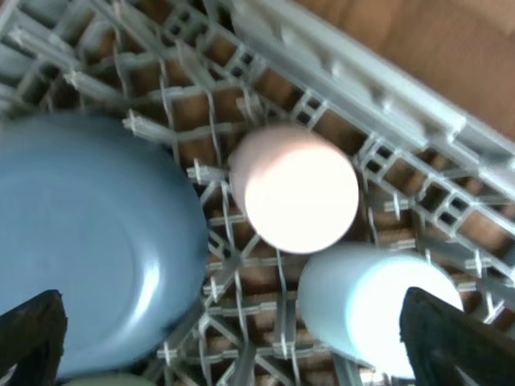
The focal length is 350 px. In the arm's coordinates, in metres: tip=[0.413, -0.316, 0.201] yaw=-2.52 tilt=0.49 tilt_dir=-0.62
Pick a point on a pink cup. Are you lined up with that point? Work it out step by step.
Pink cup: pixel (294, 181)
Where the gripper would land: (274, 240)
Offset right in the image ≈ 0.017 m
Offset up in the image ≈ 0.042 m
Image right, in the arm's axes = (cos(yaw), sin(yaw)) = (cos(-2.52), sin(-2.52)) = (-0.813, -0.582)
Image up, in the arm's axes = (-sin(yaw), cos(yaw)) = (0.582, -0.813)
Move = offset right * image right + offset up * image up = 0.017 * (-0.813, -0.582) + 0.042 * (0.582, -0.813) = (0.011, -0.044) m
New position = tip + move = (0.413, -0.316) + (0.011, -0.044) = (0.424, -0.360) m
Length of the move = sqrt(0.011^2 + (-0.044)^2) = 0.045 m
Lined up (within 0.02 m)? 0.045 >= 0.02, so no
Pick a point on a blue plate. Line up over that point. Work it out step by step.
Blue plate: pixel (65, 213)
Where the gripper would land: (274, 240)
Offset right in the image ≈ -0.121 m
Offset up in the image ≈ 0.024 m
Image right, in the arm's axes = (cos(yaw), sin(yaw)) = (cos(-2.52), sin(-2.52)) = (-0.813, -0.582)
Image up, in the arm's axes = (-sin(yaw), cos(yaw)) = (0.582, -0.813)
Move = offset right * image right + offset up * image up = -0.121 * (-0.813, -0.582) + 0.024 * (0.582, -0.813) = (0.112, 0.051) m
New position = tip + move = (0.413, -0.316) + (0.112, 0.051) = (0.525, -0.265) m
Length of the move = sqrt(0.112^2 + 0.051^2) = 0.123 m
Already lined up (within 0.02 m)? 0.123 >= 0.02, so no
